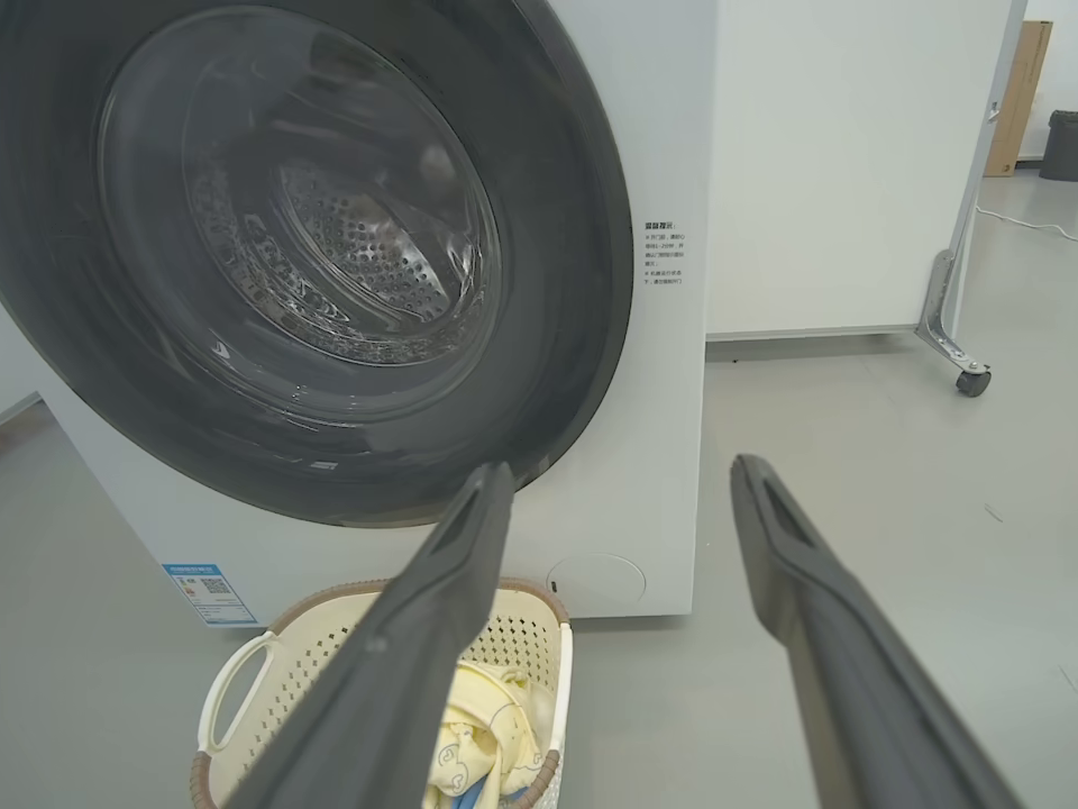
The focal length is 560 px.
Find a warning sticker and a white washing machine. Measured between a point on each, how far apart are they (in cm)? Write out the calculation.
Warning sticker: at (203, 585), depth ≈ 58.8 cm
White washing machine: at (328, 211), depth ≈ 42.6 cm
Difference across the image ≈ 40.8 cm
Depth difference = 58.8 − 42.6 = 16.2 cm
Total distance = √(difference across the image² + depth difference²) = √(40.8² + 16.2²) = 43.9 cm
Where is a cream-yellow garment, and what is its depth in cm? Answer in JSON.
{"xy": [487, 739], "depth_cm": 45.4}
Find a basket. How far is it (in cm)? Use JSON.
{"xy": [522, 638], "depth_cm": 54.6}
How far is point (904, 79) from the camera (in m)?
0.900
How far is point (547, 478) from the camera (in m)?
0.510
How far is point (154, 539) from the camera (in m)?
0.552
